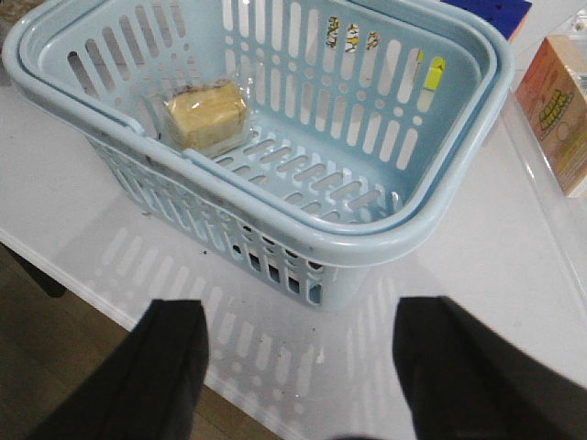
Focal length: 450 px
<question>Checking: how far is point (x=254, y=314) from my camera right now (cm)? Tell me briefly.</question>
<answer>From where the picture was taken, point (x=254, y=314) is about 39.9 cm away.</answer>
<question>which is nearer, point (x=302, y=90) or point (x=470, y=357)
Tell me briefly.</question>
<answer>Looking at point (x=302, y=90) and point (x=470, y=357), the camera sits closer to point (x=470, y=357).</answer>
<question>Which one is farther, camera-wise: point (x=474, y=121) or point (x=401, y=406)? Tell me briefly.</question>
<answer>Checking point (x=474, y=121) against point (x=401, y=406), the farther from the camera turns out to be point (x=401, y=406).</answer>
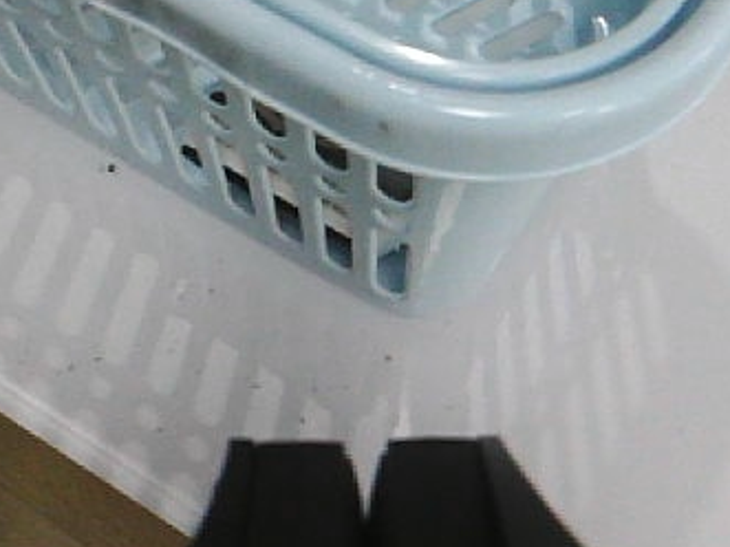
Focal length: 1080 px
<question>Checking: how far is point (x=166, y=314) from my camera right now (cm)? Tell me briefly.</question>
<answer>From where the picture was taken, point (x=166, y=314) is about 38.1 cm away.</answer>
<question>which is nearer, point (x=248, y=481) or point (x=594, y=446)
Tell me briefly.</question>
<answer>Looking at point (x=248, y=481) and point (x=594, y=446), the camera sits closer to point (x=248, y=481).</answer>
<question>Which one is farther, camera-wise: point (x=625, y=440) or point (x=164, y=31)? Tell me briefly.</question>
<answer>Checking point (x=625, y=440) against point (x=164, y=31), the farther from the camera turns out to be point (x=625, y=440).</answer>
